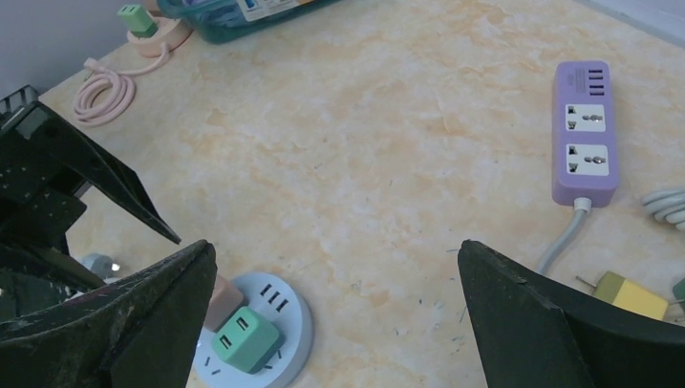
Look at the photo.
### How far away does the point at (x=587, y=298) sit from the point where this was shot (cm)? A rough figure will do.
It's roughly 9 centimetres from the lens.

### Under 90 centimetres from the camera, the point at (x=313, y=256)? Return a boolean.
true

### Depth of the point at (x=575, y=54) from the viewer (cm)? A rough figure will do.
Looks like 47 centimetres.

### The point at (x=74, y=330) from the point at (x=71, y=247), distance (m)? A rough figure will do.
Approximately 0.54 metres.

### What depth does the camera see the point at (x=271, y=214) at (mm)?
The camera is 466 millimetres from the point at (x=271, y=214).

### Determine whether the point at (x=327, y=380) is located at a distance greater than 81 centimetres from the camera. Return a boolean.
false

